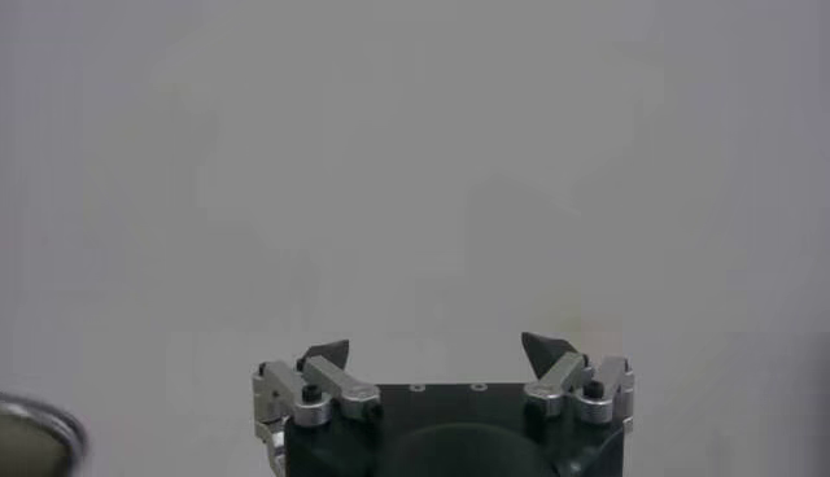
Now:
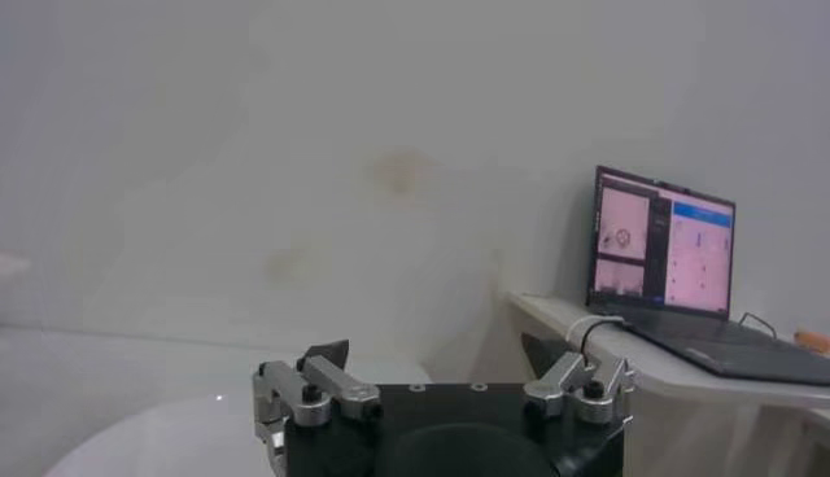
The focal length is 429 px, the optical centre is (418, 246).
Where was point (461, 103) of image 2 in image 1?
[637, 236]
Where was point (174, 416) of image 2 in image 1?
out of view
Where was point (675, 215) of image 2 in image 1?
out of view
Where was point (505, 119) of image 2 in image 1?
[700, 251]
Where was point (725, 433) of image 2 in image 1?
out of view
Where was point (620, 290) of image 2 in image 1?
out of view
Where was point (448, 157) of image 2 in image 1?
[626, 305]
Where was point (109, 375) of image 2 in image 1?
out of view
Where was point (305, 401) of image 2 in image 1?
on the gripper
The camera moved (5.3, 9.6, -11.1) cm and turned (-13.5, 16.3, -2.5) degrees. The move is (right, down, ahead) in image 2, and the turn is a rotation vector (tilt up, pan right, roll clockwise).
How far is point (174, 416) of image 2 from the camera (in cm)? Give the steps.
Same point in image 1: out of view, so can't triangulate
Depth by eye ~ 44.7 cm
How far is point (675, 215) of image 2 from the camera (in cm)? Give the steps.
Same point in image 1: out of view, so can't triangulate
Depth by eye ~ 82.0 cm
